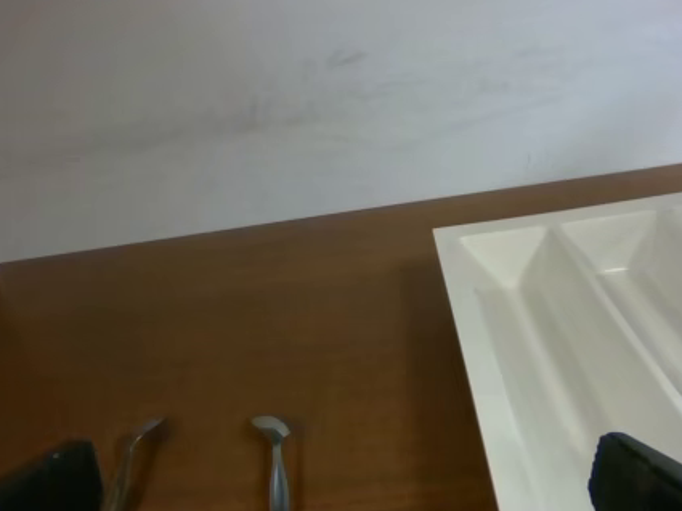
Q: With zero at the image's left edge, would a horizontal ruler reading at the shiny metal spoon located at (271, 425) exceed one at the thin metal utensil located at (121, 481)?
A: yes
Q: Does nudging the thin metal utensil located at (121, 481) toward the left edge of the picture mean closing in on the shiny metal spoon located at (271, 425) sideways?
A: no
